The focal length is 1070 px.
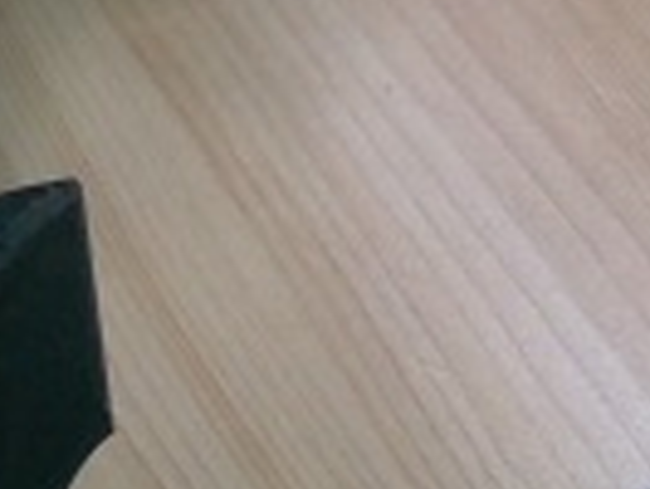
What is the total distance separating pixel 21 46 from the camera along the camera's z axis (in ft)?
0.992

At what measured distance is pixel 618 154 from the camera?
263 mm

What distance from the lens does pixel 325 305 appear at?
258 mm

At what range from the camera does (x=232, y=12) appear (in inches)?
11.71

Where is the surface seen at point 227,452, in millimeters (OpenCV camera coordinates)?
(-20, 46, 248)

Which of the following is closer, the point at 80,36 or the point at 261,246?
the point at 261,246

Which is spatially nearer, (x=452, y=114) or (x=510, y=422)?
(x=510, y=422)

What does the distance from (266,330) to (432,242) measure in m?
0.044

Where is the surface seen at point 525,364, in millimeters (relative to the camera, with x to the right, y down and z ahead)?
(47, 28, 245)

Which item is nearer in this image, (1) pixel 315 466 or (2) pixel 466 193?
(1) pixel 315 466

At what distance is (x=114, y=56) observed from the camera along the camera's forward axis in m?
0.297

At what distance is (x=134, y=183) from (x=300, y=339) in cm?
6.1

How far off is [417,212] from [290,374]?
1.95 inches

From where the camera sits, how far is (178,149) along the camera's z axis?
282mm

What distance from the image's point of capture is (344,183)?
10.67 inches

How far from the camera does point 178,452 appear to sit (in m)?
0.250

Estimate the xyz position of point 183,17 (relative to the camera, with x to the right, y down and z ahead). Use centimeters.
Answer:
(-3.8, -6.3, 29.9)

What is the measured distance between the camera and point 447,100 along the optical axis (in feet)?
0.907

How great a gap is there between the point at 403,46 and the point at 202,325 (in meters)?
0.090

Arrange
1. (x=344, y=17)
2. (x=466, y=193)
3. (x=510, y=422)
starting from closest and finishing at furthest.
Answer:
(x=510, y=422), (x=466, y=193), (x=344, y=17)

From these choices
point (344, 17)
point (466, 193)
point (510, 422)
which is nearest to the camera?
point (510, 422)

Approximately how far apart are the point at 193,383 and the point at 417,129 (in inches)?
3.26

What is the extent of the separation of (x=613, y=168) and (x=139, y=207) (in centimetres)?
11.9
